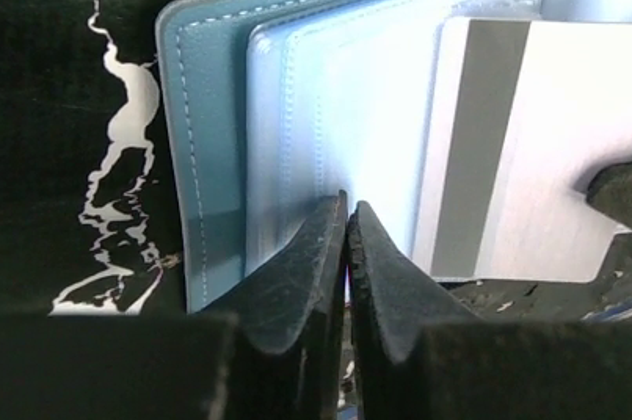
What's the horizontal offset of the wallet at 215,32 from the tool tip in this view?
Probably 0.9 inches left.

